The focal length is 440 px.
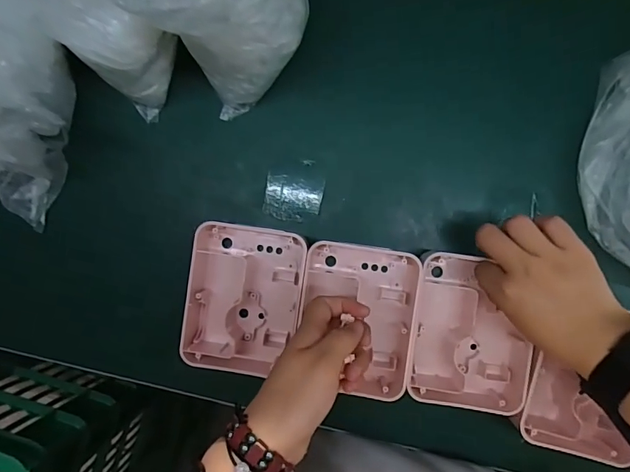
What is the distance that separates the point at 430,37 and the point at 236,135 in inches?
7.93

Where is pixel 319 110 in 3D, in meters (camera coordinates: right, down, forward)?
(0.004, -0.116, 0.408)

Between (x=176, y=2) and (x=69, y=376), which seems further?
(x=69, y=376)

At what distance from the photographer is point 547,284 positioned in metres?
0.311

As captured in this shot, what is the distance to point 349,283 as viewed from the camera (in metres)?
0.407

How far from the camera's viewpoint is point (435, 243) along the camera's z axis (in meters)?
0.414

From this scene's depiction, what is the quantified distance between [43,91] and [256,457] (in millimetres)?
322

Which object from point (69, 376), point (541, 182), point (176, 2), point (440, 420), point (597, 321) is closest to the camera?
point (176, 2)

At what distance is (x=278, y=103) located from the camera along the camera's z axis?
41.1cm

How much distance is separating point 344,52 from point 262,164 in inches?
5.01

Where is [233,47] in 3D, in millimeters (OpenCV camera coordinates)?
(-59, -137, 322)

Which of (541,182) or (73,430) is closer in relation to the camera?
(541,182)

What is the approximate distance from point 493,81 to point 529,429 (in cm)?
30.7

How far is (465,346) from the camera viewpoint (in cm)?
40.4

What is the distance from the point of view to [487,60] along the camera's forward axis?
40.4cm

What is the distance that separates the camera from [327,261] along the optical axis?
0.412 m

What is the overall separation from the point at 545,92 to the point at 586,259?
0.541 ft

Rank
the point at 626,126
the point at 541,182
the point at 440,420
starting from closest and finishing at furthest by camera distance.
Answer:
the point at 626,126, the point at 541,182, the point at 440,420

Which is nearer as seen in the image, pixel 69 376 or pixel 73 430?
pixel 73 430

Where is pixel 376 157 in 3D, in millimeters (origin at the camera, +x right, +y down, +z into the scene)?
(58, -74, 415)

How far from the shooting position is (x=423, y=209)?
41.5 cm

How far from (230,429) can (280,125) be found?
0.266 meters

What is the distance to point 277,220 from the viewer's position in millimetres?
419
